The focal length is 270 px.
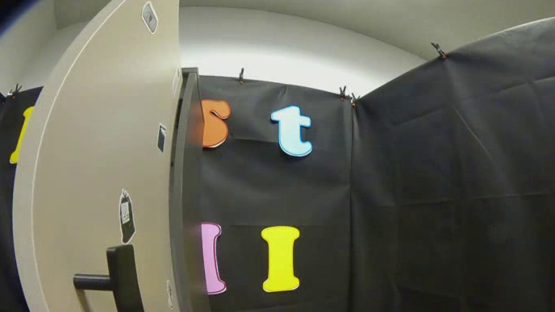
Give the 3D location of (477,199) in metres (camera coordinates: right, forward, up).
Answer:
(0.158, 0.157, -0.030)

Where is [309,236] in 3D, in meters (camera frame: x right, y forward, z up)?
(0.035, 0.277, -0.103)

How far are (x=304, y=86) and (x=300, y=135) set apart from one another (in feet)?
0.295

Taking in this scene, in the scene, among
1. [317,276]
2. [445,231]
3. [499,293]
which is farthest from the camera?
[317,276]

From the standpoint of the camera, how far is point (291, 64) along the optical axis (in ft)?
1.192

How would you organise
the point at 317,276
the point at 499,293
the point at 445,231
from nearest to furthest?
the point at 499,293, the point at 445,231, the point at 317,276

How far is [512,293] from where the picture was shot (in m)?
0.101

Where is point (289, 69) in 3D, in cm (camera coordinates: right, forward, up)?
(1.3, 35.8, 14.4)

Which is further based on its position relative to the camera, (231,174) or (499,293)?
(231,174)

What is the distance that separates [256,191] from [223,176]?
0.134 ft

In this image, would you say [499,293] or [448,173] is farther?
[448,173]

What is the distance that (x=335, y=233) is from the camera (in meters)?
0.287

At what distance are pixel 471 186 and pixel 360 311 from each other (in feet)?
0.672

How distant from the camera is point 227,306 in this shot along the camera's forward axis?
225 millimetres

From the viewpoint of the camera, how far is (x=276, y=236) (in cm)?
26.7

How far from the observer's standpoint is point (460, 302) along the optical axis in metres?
0.139

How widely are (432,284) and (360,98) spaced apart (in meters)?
0.281

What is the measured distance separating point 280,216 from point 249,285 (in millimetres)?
93

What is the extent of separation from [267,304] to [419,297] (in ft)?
0.533

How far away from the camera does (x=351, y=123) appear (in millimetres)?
349

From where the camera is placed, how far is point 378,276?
233 mm

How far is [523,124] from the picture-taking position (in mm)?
129

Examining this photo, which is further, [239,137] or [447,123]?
[239,137]
